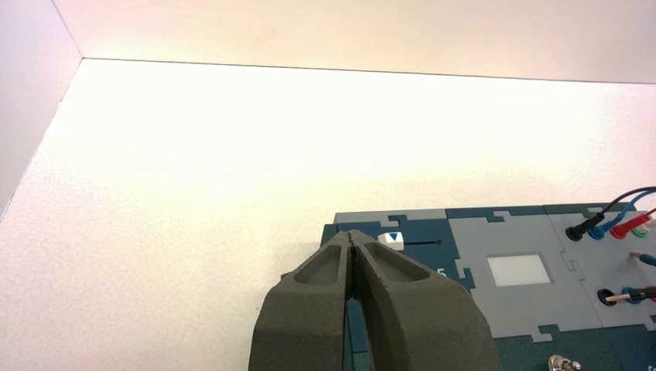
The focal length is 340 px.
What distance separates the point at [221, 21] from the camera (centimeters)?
45.4

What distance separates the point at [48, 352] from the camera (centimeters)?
29.2

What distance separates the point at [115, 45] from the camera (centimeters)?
47.6

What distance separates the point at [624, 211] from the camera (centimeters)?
31.5

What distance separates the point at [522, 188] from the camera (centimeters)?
43.9

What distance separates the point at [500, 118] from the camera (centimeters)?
50.8

